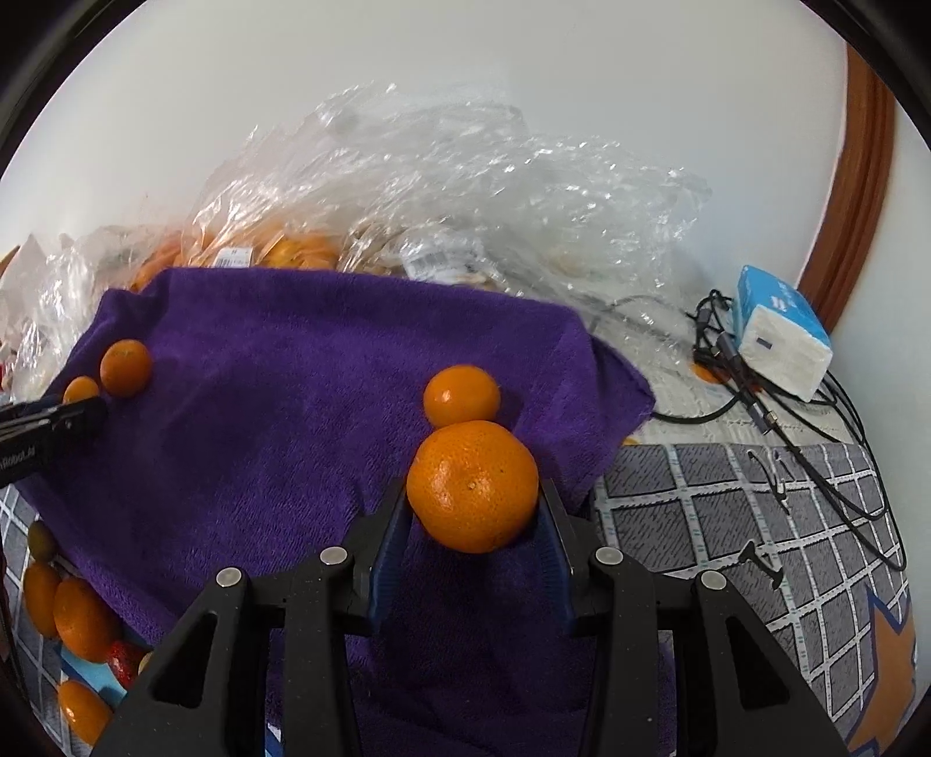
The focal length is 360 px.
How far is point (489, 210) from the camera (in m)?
0.236
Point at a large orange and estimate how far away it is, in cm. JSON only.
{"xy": [473, 482], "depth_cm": 9.8}
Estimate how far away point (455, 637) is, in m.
0.100
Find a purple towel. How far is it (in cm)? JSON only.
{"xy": [279, 411], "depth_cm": 16.2}
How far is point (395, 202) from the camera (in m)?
0.245
